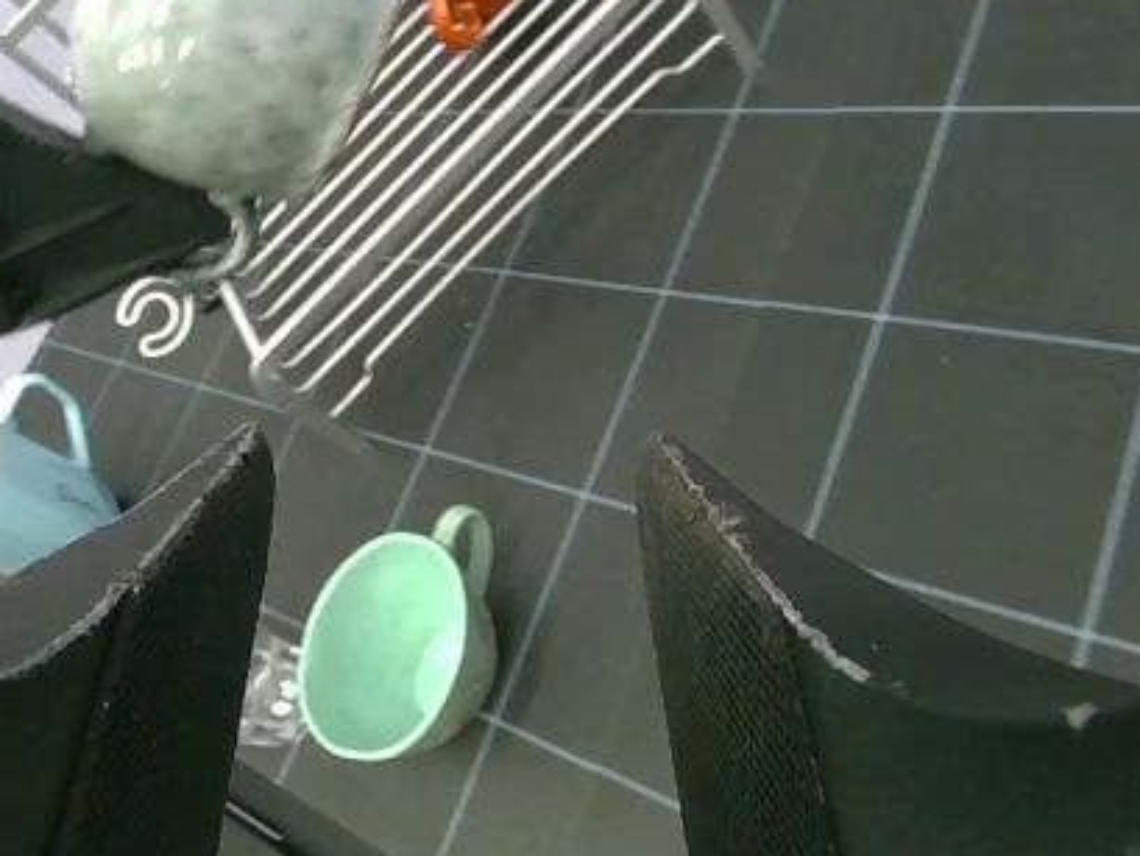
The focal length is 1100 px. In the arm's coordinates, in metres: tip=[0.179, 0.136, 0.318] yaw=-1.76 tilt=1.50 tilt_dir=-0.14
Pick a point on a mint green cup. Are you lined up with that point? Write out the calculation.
Mint green cup: pixel (397, 645)
Where the gripper would land if lowered vertically: (991, 816)
Offset right in the picture ≈ -0.233 m
Offset up in the picture ≈ 0.093 m
Picture right, in the arm's axes = (cos(yaw), sin(yaw)) = (cos(-1.76), sin(-1.76)) = (-0.188, -0.982)
Picture up, in the arm's axes = (-sin(yaw), cos(yaw)) = (0.982, -0.188)
Move = offset right × picture right + offset up × picture up = -0.233 × (-0.188, -0.982) + 0.093 × (0.982, -0.188) = (0.135, 0.211) m
New position = tip + move = (0.179, 0.136) + (0.135, 0.211) = (0.314, 0.347) m
Distance to move = √(0.135² + 0.211²) = 0.250 m
Lined up (within 0.02 m)? 0.250 ≥ 0.02, so no
